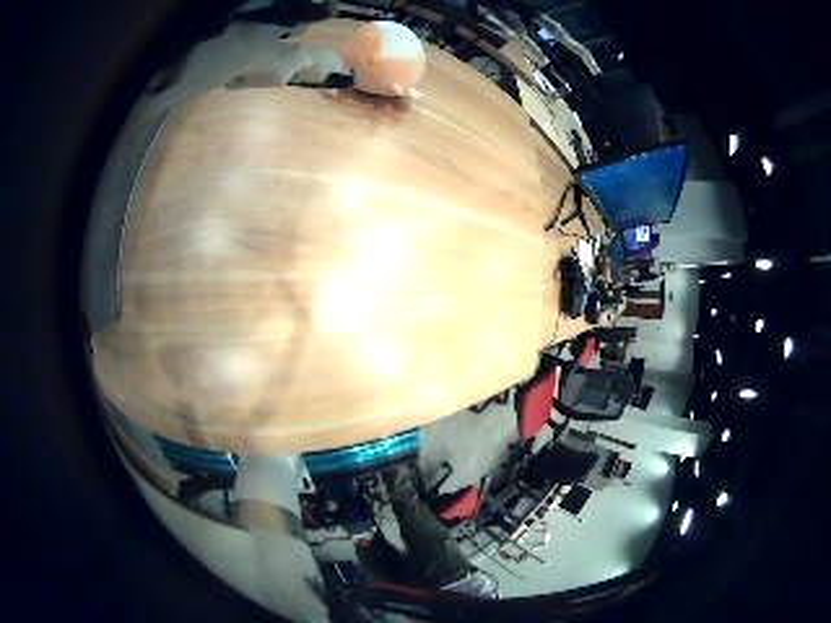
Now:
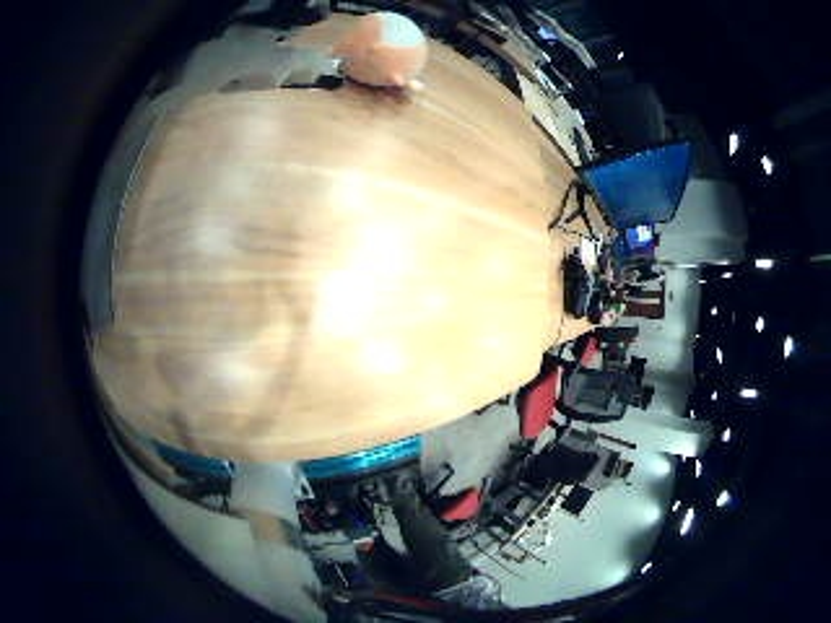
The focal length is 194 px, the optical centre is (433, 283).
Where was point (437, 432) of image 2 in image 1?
[436, 430]
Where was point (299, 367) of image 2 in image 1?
[301, 363]
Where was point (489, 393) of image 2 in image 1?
[487, 388]
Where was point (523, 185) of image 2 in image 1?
[521, 189]
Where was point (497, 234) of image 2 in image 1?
[493, 236]
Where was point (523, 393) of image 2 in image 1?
[521, 393]
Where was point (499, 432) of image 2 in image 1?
[498, 431]
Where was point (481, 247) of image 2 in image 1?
[477, 249]
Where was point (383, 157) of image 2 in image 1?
[382, 162]
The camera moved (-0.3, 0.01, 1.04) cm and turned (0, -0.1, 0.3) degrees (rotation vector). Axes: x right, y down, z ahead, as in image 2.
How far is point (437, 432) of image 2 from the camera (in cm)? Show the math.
In image 1: (436, 430)
Lens distortion: too large to triangulate
Depth by eye ≈ 114.2 cm
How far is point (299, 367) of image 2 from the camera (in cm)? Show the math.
In image 1: (301, 363)
Lens distortion: too large to triangulate
Depth by eye ≈ 15.6 cm
